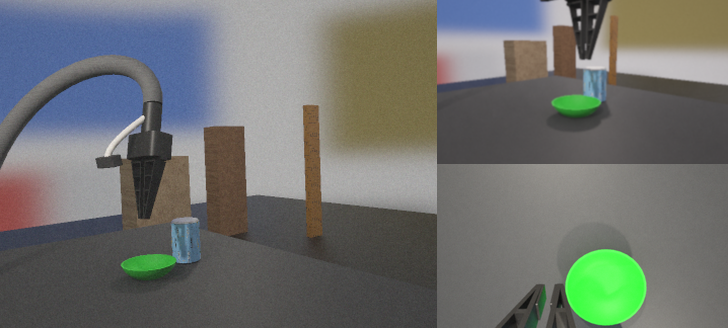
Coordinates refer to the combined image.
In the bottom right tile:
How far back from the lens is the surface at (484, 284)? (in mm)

around 286 millimetres

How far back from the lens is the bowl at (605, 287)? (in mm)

around 271 millimetres

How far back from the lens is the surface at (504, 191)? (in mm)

around 257 millimetres

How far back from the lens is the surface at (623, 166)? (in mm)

around 241 millimetres

